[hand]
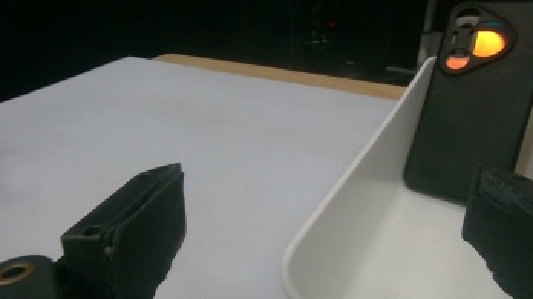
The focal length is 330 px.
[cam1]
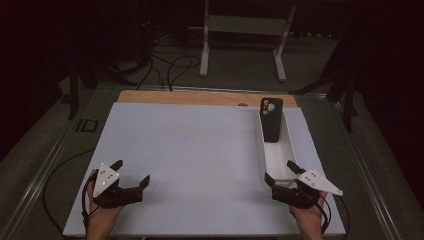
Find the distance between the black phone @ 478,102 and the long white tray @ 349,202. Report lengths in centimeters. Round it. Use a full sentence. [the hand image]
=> The black phone @ 478,102 and the long white tray @ 349,202 sit about 16 cm from each other.
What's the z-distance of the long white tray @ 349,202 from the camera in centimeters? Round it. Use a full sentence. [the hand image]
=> The photo places the long white tray @ 349,202 at a depth of 17 cm.
